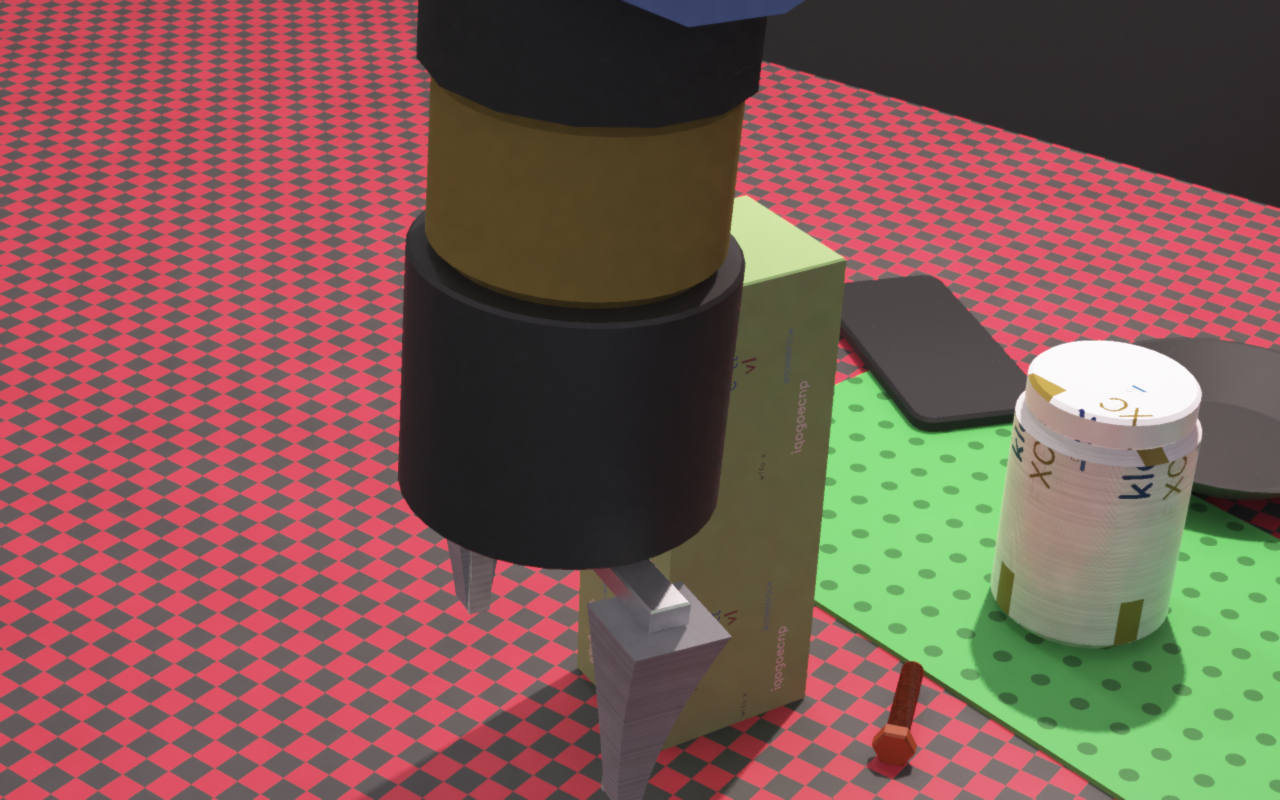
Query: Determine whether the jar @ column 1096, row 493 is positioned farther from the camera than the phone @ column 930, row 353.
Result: no
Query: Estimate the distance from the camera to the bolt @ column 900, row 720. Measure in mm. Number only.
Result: 885
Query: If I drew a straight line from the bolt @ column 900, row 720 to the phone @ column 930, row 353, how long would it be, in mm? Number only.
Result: 328
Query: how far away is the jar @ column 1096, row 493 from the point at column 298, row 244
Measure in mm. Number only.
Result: 561
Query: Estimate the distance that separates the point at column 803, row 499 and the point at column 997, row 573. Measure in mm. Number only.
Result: 147
